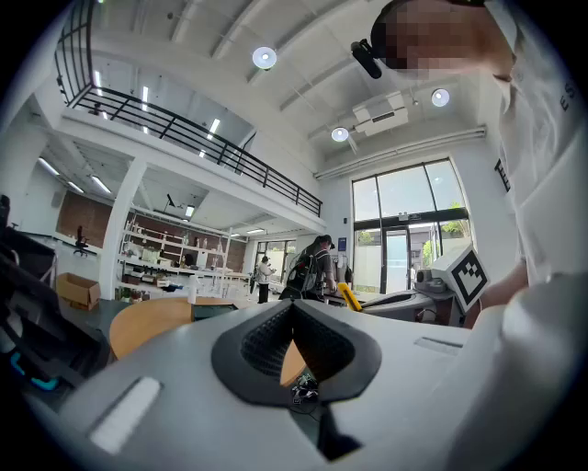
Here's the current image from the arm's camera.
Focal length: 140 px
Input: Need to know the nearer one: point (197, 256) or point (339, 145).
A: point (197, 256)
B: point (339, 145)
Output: B: point (339, 145)
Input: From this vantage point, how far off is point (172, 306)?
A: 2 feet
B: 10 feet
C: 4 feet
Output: A: 2 feet
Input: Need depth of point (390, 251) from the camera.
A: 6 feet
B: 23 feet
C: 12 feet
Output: C: 12 feet
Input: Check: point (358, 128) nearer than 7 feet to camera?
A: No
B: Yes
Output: A: No
